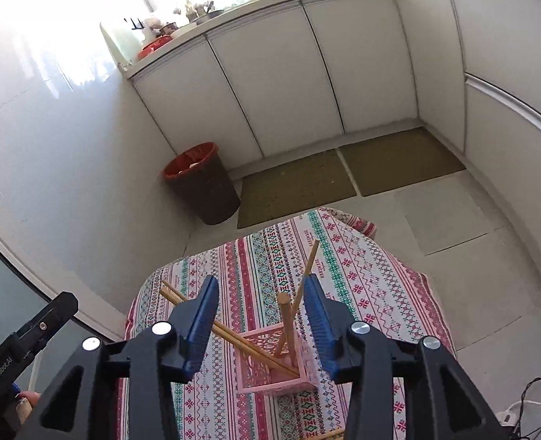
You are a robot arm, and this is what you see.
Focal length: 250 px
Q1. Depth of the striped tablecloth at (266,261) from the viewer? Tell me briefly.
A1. The striped tablecloth at (266,261) sits about 469 mm away.

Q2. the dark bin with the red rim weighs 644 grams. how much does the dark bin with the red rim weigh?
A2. the dark bin with the red rim weighs 644 grams.

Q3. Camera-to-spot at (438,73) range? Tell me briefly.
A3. Close to 632 mm.

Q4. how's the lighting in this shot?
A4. it's fairly bright, with a glare on the shiny wall at the upper left.

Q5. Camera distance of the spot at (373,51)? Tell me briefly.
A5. The camera is 783 mm from the spot at (373,51).

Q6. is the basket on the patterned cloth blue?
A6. no, it's pink

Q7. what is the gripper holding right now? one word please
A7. nothing

